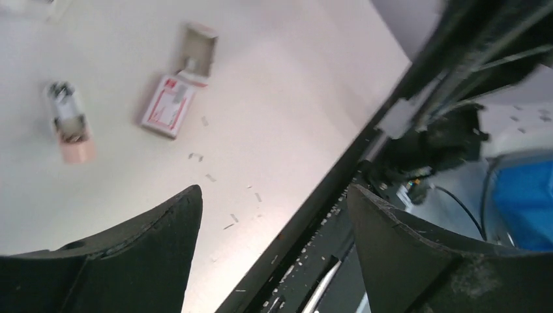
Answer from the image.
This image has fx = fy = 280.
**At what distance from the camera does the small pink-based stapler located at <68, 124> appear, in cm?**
The camera is 25.2 cm from the small pink-based stapler located at <68, 124>.

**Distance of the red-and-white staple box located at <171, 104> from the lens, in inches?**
About 12.2 in.

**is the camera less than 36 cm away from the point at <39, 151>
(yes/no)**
yes

